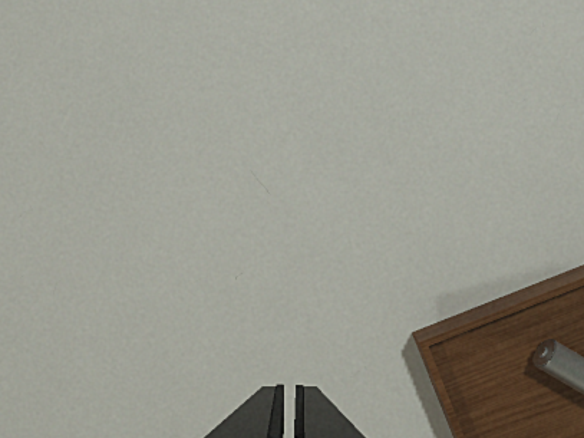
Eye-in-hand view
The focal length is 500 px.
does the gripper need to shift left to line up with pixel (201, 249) yes
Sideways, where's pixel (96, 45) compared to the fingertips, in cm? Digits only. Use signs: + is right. -8.7
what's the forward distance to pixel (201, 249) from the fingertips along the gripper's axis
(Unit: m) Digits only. 0.106
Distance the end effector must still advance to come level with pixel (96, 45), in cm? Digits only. 10.7
